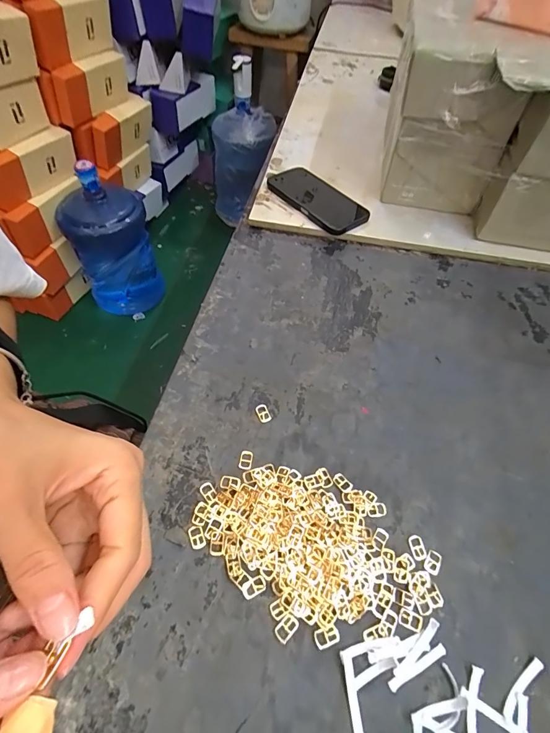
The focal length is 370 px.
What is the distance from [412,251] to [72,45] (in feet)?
4.070

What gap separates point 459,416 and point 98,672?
382 millimetres

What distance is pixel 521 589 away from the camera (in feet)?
0.984

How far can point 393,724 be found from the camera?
25.1cm

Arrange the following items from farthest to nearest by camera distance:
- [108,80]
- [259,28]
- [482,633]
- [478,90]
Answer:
1. [259,28]
2. [108,80]
3. [478,90]
4. [482,633]

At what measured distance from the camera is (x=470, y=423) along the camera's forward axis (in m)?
0.384

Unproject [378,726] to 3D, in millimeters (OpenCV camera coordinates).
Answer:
(70, 244, 249)

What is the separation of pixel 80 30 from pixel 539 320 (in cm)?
144.9

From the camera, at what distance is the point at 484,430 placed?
380 mm

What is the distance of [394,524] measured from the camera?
324 millimetres

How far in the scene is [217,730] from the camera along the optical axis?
243 mm

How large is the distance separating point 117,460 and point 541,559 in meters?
0.354

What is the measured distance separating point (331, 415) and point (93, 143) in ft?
4.299

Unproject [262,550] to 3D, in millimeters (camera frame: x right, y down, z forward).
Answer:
(-10, 151, 303)

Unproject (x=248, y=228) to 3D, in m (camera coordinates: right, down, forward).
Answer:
(-0.040, -0.211, 0.561)

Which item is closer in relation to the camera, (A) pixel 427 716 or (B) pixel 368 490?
(A) pixel 427 716

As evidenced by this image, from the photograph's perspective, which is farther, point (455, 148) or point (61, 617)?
point (455, 148)

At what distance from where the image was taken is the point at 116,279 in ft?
4.395

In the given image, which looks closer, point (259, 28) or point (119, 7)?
point (119, 7)

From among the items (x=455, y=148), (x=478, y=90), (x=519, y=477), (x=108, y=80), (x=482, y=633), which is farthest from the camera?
(x=108, y=80)

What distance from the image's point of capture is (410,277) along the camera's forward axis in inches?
20.18

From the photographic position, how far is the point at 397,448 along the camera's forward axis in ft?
1.193

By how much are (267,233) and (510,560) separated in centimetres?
48.9
